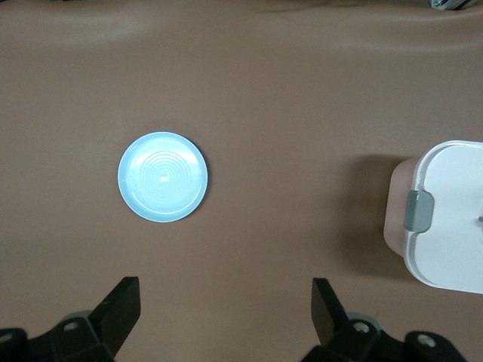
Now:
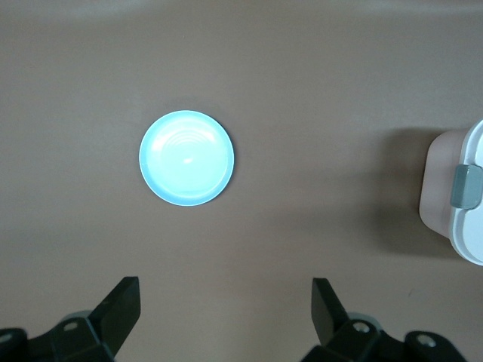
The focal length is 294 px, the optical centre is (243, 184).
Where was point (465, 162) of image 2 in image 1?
[415, 188]
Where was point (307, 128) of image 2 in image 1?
[278, 152]
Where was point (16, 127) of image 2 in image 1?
[2, 141]
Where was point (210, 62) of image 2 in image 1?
[189, 88]
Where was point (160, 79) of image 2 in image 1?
[142, 102]
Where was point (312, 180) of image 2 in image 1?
[282, 201]
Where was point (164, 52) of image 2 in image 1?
[146, 77]
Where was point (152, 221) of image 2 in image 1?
[128, 236]
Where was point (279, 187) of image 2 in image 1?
[251, 207]
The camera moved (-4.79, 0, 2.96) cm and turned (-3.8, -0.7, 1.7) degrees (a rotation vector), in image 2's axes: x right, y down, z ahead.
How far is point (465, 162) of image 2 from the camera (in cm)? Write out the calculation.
Match in image 1: (415, 188)
Lens distortion: small
With the camera's turn undone = (415, 188) rotated by (3.8, 0.7, -1.7) degrees = (420, 163)
Parallax in x = 420 - 465 = -45 px
Pixels from centre = 420 - 243 = 177 px
Depth = (focal length × move right - pixels from centre × move ahead) / parallax = (294 × (-4.79) - 177 × 2.96) / (-45) = (-1408.26 - 523.92) / (-45) = -1932.18 / (-45) = 42.9 cm
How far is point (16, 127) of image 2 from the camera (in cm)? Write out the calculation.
Match in image 1: (2, 141)
Lens distortion: small
With the camera's turn undone = (2, 141) rotated by (3.8, 0.7, -1.7) degrees = (4, 129)
Parallax in x = 4 - 16 = -12 px
Pixels from centre = 4 - 243 = -239 px
Depth = (focal length × move right - pixels from centre × move ahead) / parallax = (294 × (-4.79) - (-239) × 2.96) / (-12) = (-1408.26 - (-707.44)) / (-12) = -700.82 / (-12) = 58.4 cm
